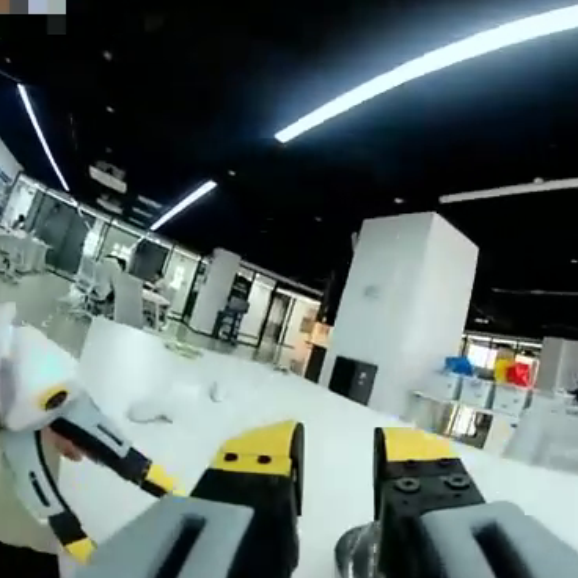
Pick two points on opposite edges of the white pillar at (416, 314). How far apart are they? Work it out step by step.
Actual size ≈ 144.0 cm
Edges: (343, 295), (464, 327)
Apparent size = sqrt((464 - 343)^2 + (327 - 295)^2) = 125 px
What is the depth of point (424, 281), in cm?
316.2
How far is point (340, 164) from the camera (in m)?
3.292
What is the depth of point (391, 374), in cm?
291.0
